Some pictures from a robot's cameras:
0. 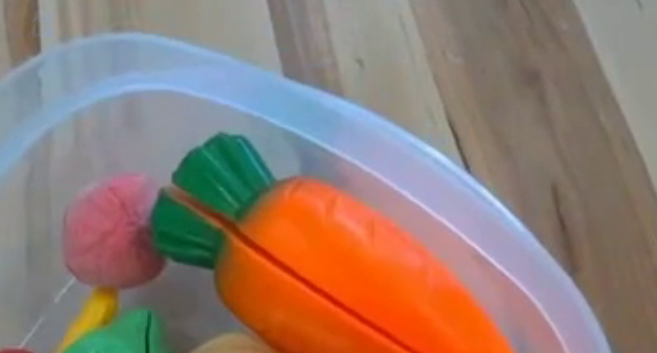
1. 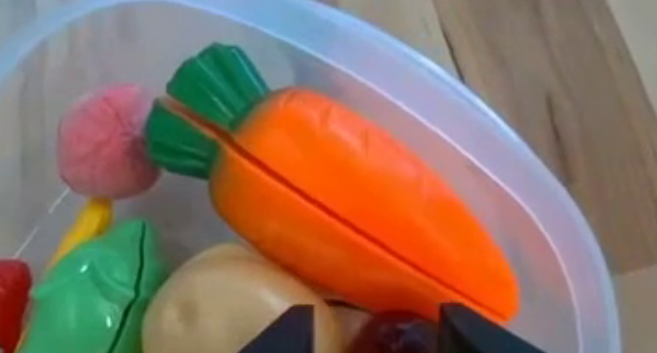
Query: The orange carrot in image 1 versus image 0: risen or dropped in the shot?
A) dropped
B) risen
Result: B
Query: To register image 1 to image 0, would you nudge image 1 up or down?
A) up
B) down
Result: B
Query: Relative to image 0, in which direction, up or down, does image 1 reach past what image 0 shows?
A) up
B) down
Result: B
